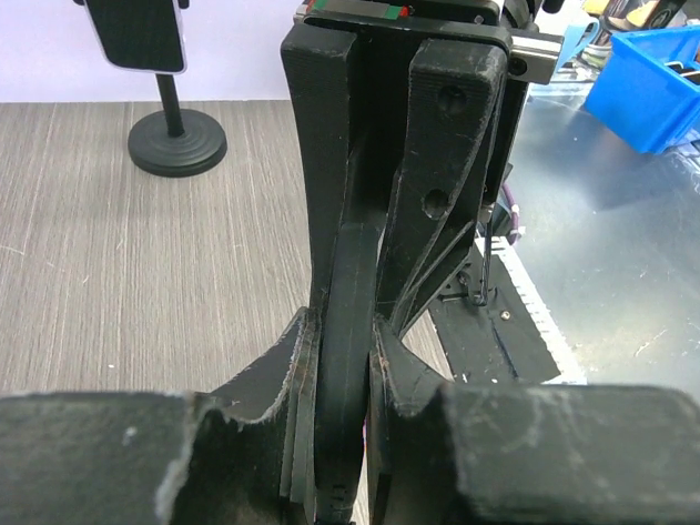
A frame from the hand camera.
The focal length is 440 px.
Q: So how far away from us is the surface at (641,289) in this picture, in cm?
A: Around 49.2 centimetres.
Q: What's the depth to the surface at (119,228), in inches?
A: Around 17.5 inches.
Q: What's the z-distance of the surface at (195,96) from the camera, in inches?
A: Around 23.6 inches.
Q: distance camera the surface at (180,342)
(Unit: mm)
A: Around 380 millimetres.
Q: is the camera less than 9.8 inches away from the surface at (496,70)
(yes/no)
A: Yes.
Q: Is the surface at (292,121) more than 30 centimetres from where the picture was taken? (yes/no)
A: Yes.
